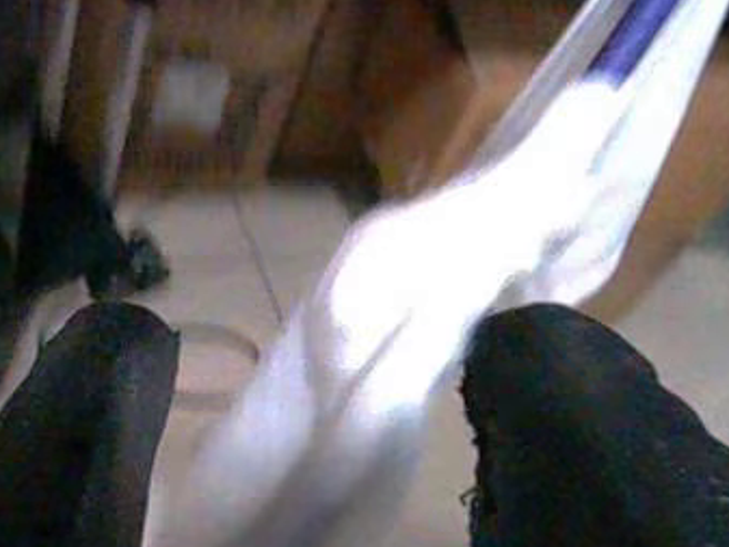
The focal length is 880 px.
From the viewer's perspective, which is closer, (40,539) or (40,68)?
(40,539)

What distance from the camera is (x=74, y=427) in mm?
70

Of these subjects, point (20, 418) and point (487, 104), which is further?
point (487, 104)

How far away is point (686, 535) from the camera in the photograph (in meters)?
0.064

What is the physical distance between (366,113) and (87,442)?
1083mm

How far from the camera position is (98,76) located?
977mm

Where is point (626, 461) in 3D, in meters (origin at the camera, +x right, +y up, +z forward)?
(0.020, -0.014, 0.071)

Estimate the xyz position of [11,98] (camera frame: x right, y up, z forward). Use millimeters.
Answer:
(-282, 140, 667)

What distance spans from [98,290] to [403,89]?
0.444 meters

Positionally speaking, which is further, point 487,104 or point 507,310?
point 487,104

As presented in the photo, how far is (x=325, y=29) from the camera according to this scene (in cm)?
111.5

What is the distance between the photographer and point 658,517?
0.066 m

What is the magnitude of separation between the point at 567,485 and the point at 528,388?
0.039 feet

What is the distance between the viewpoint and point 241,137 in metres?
1.207

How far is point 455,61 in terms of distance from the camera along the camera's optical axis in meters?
0.948

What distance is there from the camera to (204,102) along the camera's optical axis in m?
1.134

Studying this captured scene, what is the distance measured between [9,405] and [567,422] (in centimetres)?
4.9
